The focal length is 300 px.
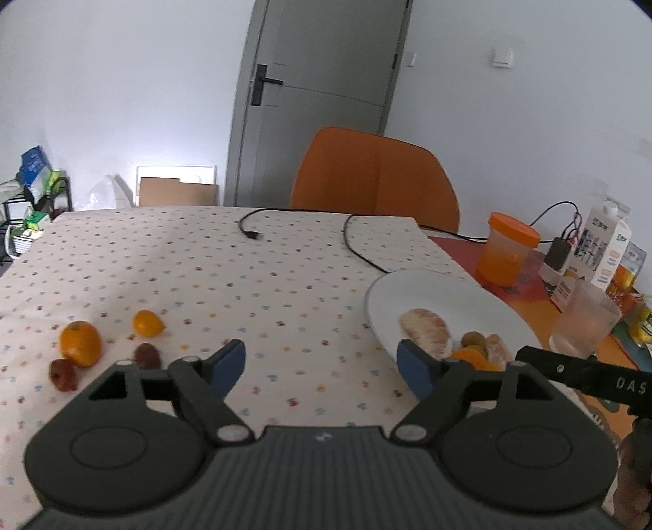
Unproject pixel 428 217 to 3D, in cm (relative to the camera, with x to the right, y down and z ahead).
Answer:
(28.5, -15.1, 79.2)

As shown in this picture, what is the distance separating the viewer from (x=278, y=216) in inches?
20.06

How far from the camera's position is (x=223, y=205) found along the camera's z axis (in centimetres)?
164.9

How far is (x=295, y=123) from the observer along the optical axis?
1.521m

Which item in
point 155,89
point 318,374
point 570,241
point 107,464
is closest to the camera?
point 107,464

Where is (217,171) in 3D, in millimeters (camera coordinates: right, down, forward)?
(-594, -568, 1554)

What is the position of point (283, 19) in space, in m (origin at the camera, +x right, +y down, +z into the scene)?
(-0.214, -1.335, 1.173)

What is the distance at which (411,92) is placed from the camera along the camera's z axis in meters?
1.386

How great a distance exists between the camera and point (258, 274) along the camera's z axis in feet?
1.142

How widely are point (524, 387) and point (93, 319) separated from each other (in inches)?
12.68

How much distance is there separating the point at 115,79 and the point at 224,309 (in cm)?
167.6

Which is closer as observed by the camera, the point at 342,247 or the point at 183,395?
the point at 183,395

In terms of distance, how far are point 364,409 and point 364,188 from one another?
641 mm

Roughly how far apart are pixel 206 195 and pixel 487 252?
4.814 ft

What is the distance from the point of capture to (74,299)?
9.39 inches

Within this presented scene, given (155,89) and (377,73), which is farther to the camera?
(377,73)

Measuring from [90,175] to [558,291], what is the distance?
2068 mm

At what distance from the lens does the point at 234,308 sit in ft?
0.956

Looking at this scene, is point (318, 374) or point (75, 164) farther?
point (75, 164)

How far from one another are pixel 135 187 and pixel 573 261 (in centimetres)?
187.1

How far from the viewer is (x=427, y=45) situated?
1.193 meters

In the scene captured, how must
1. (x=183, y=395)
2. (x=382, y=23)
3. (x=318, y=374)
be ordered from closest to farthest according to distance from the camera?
(x=183, y=395) → (x=318, y=374) → (x=382, y=23)

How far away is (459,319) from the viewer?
1.090 ft
